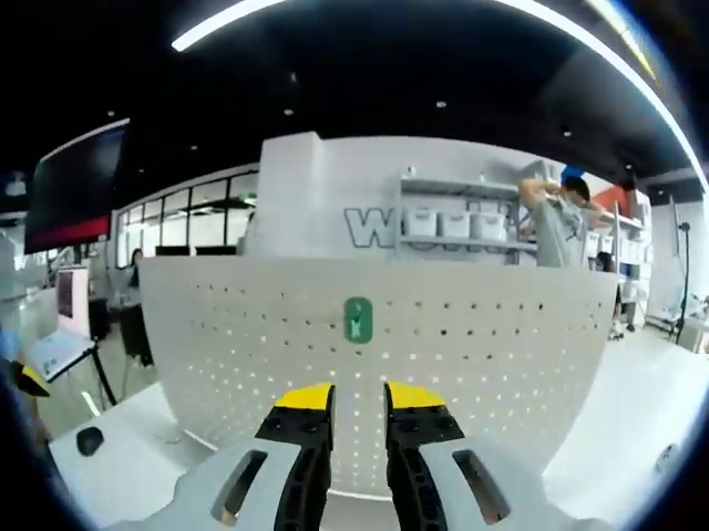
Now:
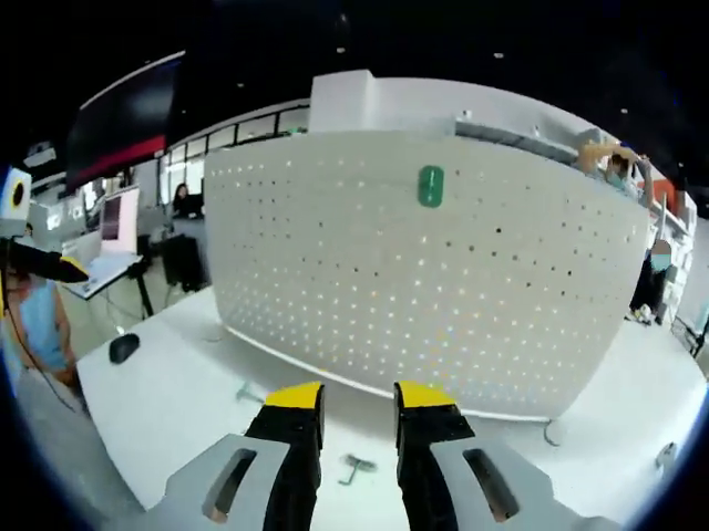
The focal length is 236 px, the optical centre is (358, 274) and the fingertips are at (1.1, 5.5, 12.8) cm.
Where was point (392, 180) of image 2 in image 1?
[321, 316]
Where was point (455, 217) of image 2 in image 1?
[390, 351]
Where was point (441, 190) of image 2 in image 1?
[370, 326]
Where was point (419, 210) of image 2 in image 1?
[349, 346]
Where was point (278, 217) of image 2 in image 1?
[217, 343]
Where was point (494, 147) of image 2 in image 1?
[425, 266]
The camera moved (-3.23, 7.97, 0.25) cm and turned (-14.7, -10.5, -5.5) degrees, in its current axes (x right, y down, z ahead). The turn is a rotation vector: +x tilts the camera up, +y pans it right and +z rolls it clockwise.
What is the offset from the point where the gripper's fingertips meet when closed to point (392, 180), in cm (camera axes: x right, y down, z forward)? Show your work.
Same point in image 1: (321, 316)
Lens distortion: too large to triangulate
Depth ≈ 23.4 cm
Right of the camera ≈ 3.6 cm
Down from the camera ≈ -10.0 cm
From the fingertips = (right, down, depth) - fingertips = (3.6, -10.0, 23.4) - (1.1, 5.5, 12.8) = (2.5, -15.5, 10.6) cm
If I closed now, would that point be between the fingertips? no
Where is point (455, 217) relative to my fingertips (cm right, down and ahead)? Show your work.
Same point in image 1: (390, 351)
Lens distortion: too large to triangulate
Depth ≈ 22.3 cm
Right of the camera ≈ 10.0 cm
Down from the camera ≈ -5.9 cm
From the fingertips = (right, down, depth) - fingertips = (10.0, -5.9, 22.3) - (1.1, 5.5, 12.8) = (8.9, -11.4, 9.5) cm
If I closed now, would that point be between the fingertips? no
